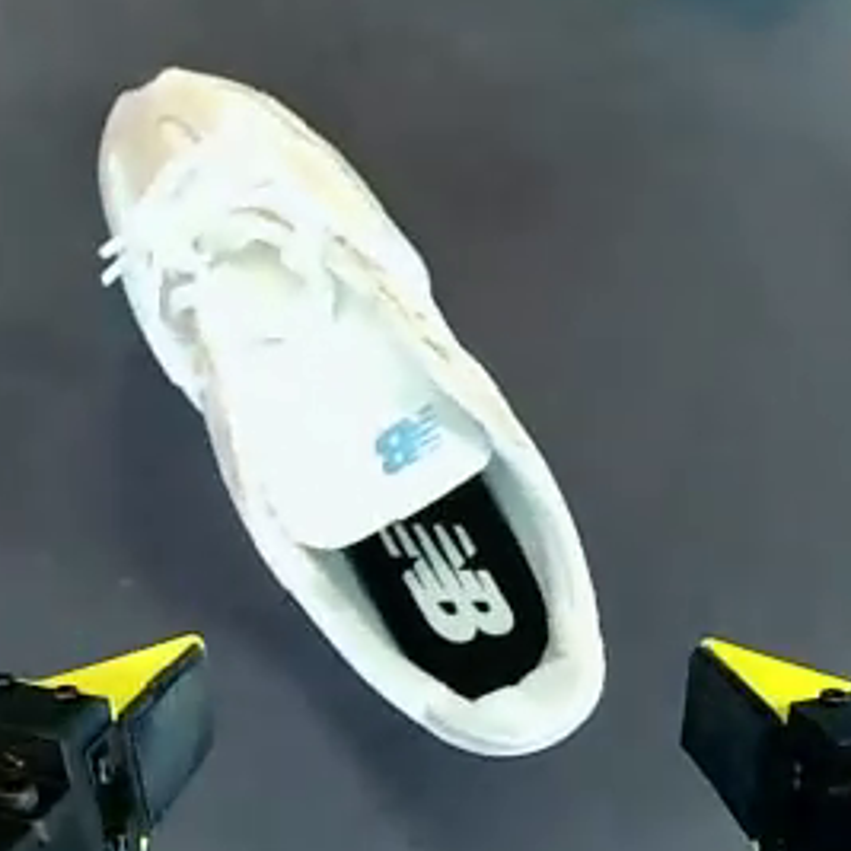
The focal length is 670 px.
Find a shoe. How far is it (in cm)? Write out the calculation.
Location: (390, 486)
Edges: (230, 486), (461, 344)
Size in pixels = sqrt((461 - 230)**2 + (486 - 344)**2) = 271 px
True size ~ 7.8 cm
Distance from the camera = focal length * true size / size in pixels = 670 * 7.8 / 271 = 19.3 cm
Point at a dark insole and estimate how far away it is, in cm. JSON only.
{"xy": [454, 588], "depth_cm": 23.9}
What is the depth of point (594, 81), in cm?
31.6
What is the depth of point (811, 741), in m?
0.067
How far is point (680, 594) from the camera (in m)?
0.298
